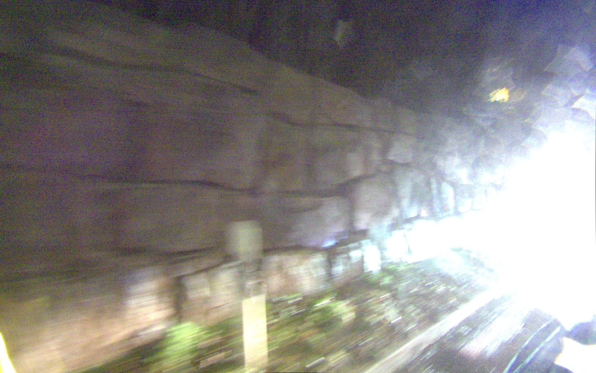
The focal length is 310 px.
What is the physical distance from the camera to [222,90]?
265 centimetres

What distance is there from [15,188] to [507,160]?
10.0m

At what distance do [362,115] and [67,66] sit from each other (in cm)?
313

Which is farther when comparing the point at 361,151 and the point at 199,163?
the point at 361,151

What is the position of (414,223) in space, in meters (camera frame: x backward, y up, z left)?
(-4.82, -0.62, -1.89)

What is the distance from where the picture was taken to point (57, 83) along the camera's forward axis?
77.5 inches

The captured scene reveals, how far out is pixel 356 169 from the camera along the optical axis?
3.96 meters

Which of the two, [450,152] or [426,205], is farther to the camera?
[450,152]

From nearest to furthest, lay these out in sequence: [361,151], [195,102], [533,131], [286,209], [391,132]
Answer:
[195,102] → [286,209] → [361,151] → [391,132] → [533,131]

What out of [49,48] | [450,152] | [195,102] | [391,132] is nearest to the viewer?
[49,48]

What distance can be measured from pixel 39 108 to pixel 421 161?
16.2 feet

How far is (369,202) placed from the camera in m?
4.08

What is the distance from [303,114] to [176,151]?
4.83 feet

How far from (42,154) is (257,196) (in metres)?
1.60

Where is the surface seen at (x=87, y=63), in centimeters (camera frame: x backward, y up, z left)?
(-210, 78, 141)

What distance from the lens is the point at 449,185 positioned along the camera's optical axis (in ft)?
18.5

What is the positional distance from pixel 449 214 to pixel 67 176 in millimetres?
5669

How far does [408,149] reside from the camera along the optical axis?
16.0ft

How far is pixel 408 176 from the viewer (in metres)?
4.75

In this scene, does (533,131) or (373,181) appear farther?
(533,131)

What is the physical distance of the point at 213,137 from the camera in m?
2.62

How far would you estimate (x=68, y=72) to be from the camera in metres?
2.00

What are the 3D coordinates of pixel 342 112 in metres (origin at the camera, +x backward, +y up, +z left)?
(-3.76, 0.82, -0.59)
